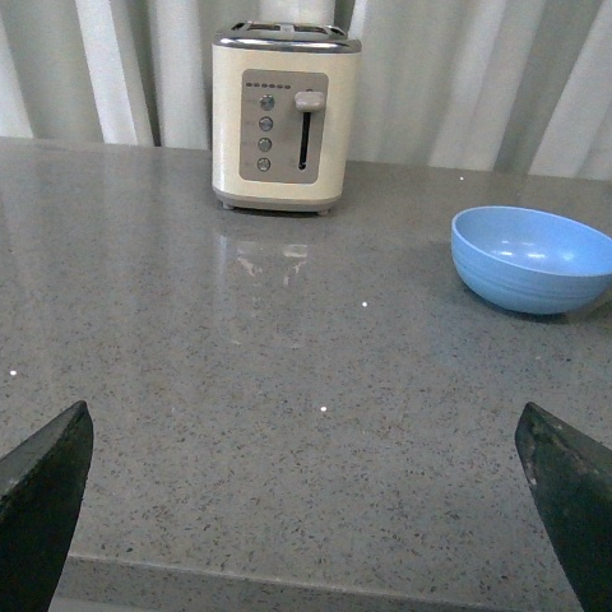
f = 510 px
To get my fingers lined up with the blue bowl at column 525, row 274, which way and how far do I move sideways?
right by 7.8 in
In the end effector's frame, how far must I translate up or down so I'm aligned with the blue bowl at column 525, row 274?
down by 3.7 in
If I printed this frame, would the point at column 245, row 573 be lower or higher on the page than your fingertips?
lower
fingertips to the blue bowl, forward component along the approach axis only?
about 10.4 in
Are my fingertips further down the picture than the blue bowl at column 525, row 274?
yes
